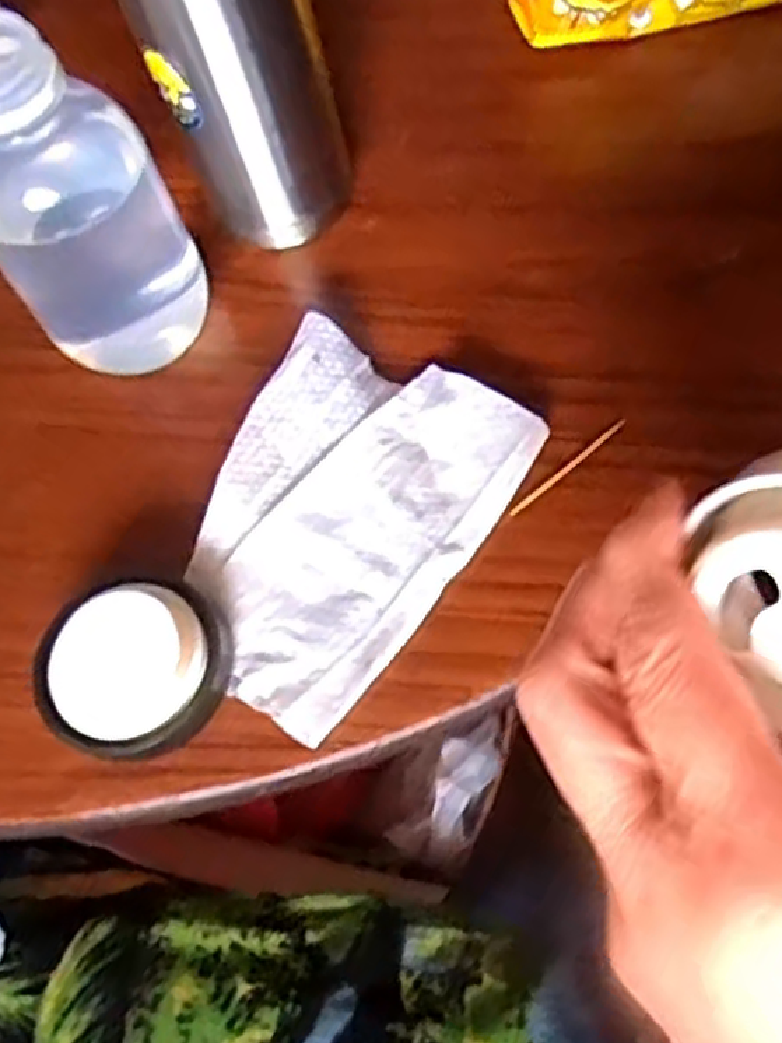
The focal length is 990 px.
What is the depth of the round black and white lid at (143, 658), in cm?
34.1
